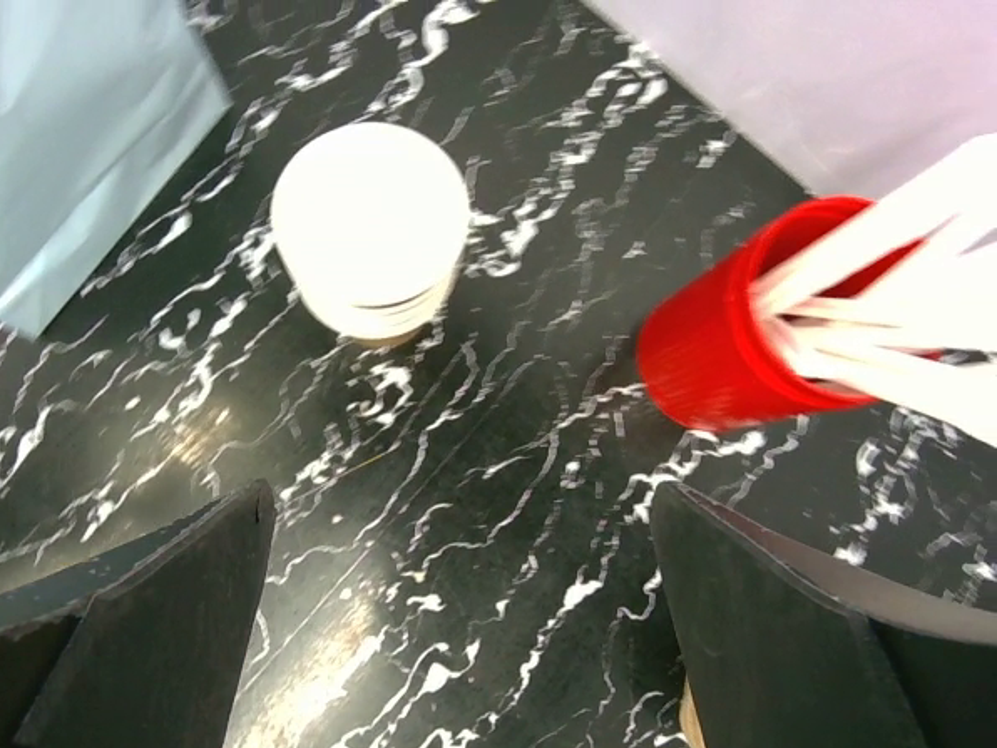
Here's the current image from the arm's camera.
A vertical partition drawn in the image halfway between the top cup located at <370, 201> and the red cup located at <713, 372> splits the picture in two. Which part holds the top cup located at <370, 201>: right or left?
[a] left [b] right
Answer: [a]
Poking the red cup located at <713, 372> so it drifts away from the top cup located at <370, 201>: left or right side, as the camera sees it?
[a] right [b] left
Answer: [b]
